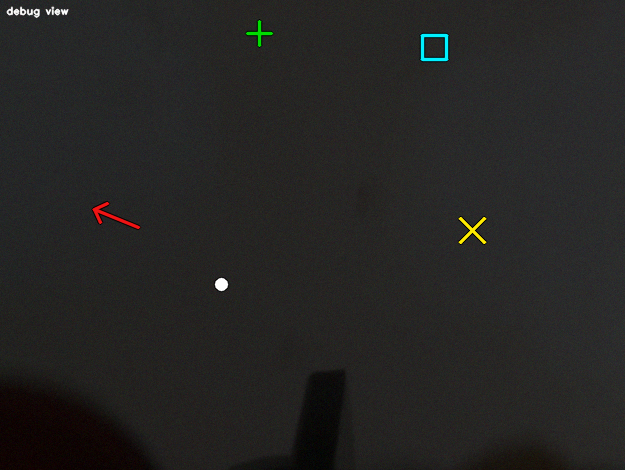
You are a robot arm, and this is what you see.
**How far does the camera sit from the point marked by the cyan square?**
0.471 m

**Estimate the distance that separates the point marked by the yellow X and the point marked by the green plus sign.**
0.129 m

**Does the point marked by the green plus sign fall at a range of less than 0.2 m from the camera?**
No

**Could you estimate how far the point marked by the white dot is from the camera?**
0.446 m

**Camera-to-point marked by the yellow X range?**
0.455 m

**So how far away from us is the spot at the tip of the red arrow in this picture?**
0.450 m

